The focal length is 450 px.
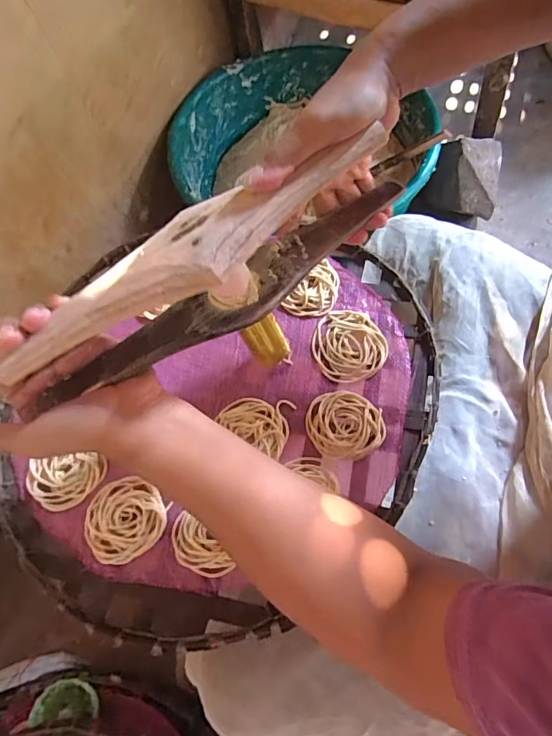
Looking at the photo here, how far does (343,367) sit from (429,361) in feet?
0.269

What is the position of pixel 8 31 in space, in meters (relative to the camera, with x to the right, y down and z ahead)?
(-0.278, -0.365, 0.524)

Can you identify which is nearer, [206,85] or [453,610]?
[453,610]

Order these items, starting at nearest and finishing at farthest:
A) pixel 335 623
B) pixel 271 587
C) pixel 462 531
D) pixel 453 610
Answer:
pixel 453 610
pixel 335 623
pixel 271 587
pixel 462 531

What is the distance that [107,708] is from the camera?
1.582 feet

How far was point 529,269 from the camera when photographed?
0.497 metres

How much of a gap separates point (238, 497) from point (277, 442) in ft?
0.343

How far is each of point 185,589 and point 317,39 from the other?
47.54 inches

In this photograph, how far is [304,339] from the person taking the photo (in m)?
0.445

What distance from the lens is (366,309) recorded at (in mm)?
444

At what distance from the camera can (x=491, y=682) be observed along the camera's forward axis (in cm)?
19.3

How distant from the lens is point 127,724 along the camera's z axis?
0.467 metres

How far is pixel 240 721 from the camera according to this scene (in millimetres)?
377

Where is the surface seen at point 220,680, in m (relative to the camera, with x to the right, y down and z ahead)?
(-0.036, 0.244, 0.379)

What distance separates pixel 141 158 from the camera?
0.745 metres

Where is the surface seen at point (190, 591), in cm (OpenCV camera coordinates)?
(-5.9, 17.1, 37.3)

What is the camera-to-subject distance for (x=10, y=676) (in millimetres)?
539

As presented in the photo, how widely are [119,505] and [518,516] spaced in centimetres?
34.3

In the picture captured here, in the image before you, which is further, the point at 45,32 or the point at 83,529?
the point at 45,32

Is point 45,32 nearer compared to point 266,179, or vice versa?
point 266,179

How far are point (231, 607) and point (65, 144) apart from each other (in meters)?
0.587

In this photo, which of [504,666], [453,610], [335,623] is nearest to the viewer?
[504,666]

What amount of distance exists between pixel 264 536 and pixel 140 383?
143mm
